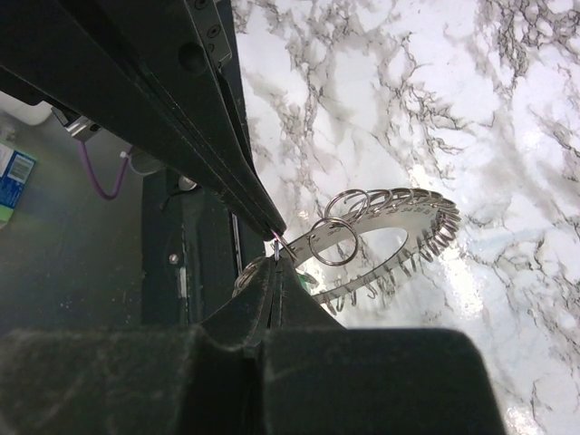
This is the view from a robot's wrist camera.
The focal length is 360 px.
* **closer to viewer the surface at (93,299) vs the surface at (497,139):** the surface at (497,139)
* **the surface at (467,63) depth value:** 37 cm
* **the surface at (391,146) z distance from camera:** 37 cm
